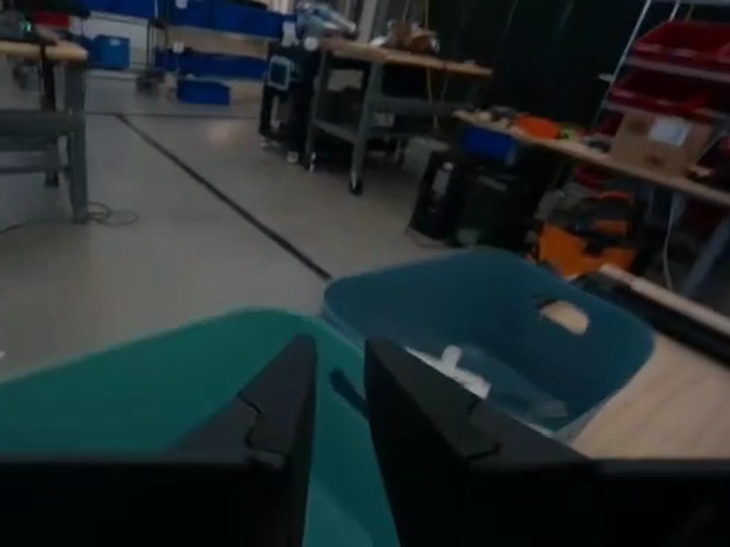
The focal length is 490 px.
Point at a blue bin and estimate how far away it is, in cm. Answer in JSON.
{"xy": [463, 298], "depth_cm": 53.2}
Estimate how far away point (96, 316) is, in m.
1.902
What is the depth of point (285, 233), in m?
2.948
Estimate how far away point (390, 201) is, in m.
3.821
